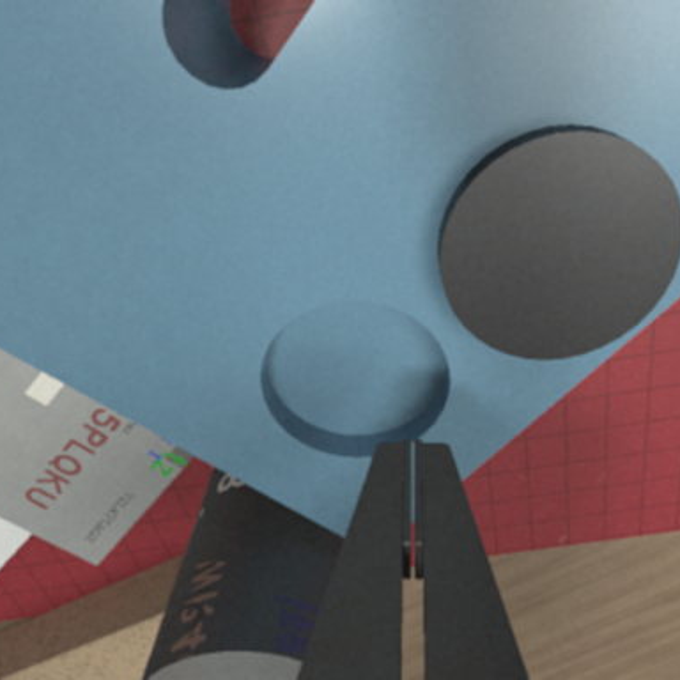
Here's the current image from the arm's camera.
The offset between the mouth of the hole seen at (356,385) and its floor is 0.010 m.
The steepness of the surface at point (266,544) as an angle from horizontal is 90°.
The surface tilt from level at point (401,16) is 0°.
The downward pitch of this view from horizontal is 59°.
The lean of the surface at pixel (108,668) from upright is 90°.
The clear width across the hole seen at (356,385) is 0.048 m.
